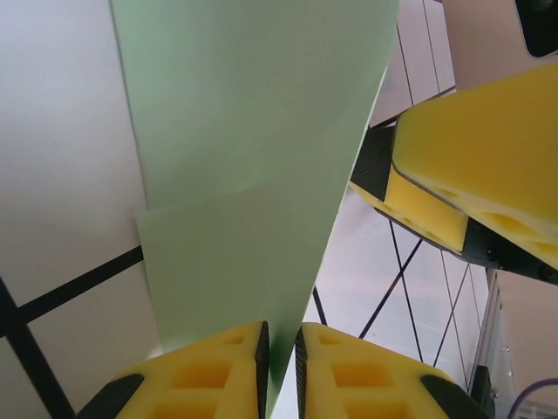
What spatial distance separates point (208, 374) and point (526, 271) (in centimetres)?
12.7

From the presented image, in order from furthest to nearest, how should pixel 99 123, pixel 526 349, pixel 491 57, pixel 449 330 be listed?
pixel 526 349 > pixel 491 57 > pixel 449 330 > pixel 99 123

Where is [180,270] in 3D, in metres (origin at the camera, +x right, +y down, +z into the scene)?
(-0.029, 0.017, 0.101)

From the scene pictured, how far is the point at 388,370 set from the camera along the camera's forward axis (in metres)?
0.07

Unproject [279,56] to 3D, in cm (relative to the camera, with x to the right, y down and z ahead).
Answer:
(0.1, -4.2, 9.2)

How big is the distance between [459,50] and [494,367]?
433 mm

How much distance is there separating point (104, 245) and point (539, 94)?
0.332 ft

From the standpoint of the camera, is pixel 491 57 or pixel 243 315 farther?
pixel 491 57

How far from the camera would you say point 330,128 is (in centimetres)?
8.6

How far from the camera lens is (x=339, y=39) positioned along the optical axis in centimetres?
8.4

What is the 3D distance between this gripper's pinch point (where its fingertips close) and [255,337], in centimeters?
1.6

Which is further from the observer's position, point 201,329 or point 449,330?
point 449,330

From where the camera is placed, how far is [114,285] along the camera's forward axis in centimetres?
8.9

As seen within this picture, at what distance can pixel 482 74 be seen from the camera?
462 mm

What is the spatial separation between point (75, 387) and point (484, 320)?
50.9 centimetres

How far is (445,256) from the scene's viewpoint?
337 mm

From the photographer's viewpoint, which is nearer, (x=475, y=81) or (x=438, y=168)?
(x=438, y=168)

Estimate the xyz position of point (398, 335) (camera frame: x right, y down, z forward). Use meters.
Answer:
(0.082, 0.083, 0.231)

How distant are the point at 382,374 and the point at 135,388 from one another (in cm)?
4.7

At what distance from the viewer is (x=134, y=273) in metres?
0.09

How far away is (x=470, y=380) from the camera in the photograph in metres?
0.38

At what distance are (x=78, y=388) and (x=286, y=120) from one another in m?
0.08

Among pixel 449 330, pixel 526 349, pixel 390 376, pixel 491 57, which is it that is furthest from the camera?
pixel 526 349

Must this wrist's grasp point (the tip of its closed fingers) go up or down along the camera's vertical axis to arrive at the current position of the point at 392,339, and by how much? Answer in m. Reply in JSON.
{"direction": "down", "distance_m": 0.049}

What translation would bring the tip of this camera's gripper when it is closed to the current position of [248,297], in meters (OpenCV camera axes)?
(-0.010, -0.010, 0.004)

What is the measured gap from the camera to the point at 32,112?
78 mm

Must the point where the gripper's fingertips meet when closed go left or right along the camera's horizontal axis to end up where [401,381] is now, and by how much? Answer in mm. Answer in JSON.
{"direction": "right", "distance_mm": 21}
